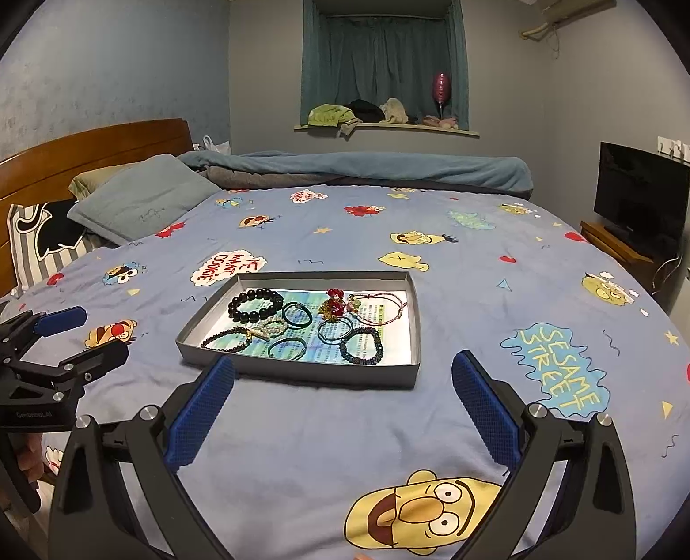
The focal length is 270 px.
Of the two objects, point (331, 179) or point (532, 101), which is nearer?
point (331, 179)

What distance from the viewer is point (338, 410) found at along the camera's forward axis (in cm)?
23.9

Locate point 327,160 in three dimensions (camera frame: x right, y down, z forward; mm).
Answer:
(-82, -559, 1189)

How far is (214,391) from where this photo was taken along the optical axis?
0.09 meters

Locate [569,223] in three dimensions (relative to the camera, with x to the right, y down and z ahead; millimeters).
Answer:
(1682, -421, 1483)

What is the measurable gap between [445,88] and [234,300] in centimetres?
278.6

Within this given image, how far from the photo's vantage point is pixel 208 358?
28.5 centimetres

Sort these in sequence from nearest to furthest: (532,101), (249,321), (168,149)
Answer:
1. (249,321)
2. (168,149)
3. (532,101)

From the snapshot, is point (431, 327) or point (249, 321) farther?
point (249, 321)

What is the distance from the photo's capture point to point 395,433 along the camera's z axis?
211 millimetres

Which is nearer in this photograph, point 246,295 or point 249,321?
point 249,321

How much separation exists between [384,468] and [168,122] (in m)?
2.03

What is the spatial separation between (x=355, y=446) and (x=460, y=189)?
1.17 metres

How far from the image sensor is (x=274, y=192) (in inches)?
43.57

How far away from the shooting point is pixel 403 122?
2094 millimetres

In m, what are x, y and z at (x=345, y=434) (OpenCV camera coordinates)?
(0.001, 0.138, 0.214)

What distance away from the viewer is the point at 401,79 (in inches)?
87.43

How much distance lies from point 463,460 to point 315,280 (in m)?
0.33

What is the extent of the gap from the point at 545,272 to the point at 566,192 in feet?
5.79

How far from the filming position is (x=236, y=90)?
194.5 centimetres

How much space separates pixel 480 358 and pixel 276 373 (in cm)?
23.4

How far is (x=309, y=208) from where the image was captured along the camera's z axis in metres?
0.90

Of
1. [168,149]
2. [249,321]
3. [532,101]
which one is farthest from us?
[532,101]
